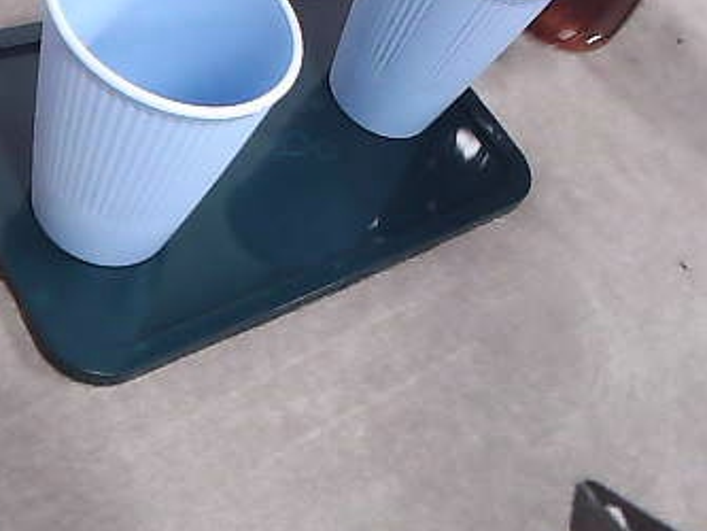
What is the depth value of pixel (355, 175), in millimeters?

It's 453 millimeters away.

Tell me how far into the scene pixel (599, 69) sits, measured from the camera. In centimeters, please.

I'd say 58.4 centimeters.

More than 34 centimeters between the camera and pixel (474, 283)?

Yep.

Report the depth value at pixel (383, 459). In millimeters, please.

I'd estimate 382 millimeters.

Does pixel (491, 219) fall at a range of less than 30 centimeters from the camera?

Nope.

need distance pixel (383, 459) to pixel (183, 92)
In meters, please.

They're about 0.165 meters apart.

